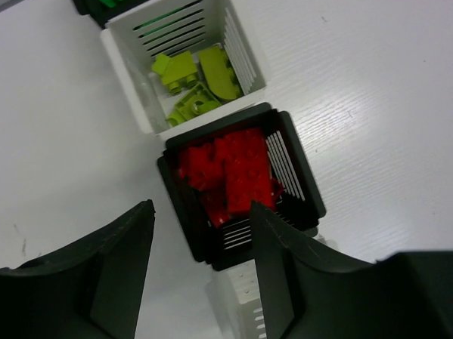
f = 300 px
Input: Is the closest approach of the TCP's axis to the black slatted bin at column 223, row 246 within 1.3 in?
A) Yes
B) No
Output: B
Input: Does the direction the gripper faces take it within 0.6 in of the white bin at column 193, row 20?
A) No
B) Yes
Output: A
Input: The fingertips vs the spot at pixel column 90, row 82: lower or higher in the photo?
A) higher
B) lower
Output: B
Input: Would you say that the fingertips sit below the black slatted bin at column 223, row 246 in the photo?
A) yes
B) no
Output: B
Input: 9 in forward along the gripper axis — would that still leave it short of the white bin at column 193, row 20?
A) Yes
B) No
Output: B
